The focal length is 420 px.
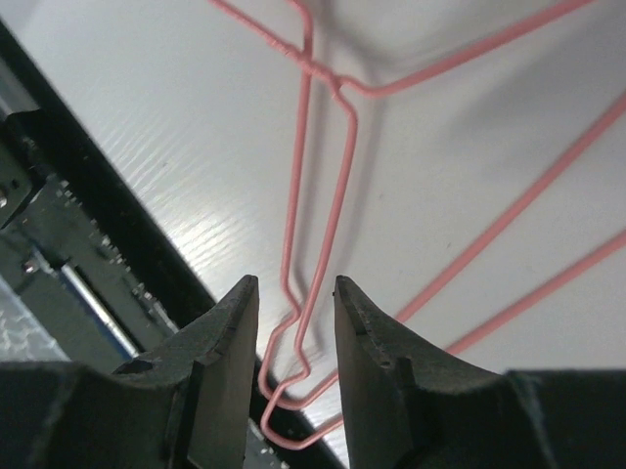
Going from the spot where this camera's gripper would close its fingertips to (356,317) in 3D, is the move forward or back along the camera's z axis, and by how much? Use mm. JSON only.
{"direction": "back", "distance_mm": 45}

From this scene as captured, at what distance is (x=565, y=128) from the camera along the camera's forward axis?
158 mm

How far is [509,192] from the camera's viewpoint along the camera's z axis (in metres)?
0.174

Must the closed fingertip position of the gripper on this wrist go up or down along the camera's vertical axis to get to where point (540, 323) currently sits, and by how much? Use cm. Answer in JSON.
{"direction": "down", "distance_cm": 2.3}

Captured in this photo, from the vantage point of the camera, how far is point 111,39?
0.208 meters

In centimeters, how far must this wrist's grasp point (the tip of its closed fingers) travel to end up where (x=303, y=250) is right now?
6.9

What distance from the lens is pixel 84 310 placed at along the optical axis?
11.45 inches

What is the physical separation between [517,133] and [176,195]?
0.170 metres

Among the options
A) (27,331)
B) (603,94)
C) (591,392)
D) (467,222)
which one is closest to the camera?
(591,392)

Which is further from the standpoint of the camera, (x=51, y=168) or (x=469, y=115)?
(x=51, y=168)

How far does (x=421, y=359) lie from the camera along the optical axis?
7.9 cm

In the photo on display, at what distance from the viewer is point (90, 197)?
26.0 cm

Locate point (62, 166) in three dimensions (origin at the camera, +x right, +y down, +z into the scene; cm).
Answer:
(-15.6, -4.2, 25.6)

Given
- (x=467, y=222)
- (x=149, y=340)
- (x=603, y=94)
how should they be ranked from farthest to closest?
(x=149, y=340) > (x=467, y=222) > (x=603, y=94)

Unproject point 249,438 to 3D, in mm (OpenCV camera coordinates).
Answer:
(-43, 139, 286)

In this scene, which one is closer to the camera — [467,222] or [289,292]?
[467,222]

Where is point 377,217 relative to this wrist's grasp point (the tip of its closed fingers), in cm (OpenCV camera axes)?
(3.6, -2.5, 4.8)

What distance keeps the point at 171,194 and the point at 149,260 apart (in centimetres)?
5.4

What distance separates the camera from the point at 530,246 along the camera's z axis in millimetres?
179

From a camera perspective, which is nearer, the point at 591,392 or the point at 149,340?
the point at 591,392

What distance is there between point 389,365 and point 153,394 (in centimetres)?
4.4

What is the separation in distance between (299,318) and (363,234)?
0.214 feet

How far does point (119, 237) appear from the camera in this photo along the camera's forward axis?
0.262 m

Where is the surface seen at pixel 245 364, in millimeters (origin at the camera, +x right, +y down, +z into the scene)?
(-17, 33, 106)

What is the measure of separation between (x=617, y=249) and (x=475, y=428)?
0.543ft

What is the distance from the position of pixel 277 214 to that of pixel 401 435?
166mm

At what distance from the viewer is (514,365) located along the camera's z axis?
0.664 feet
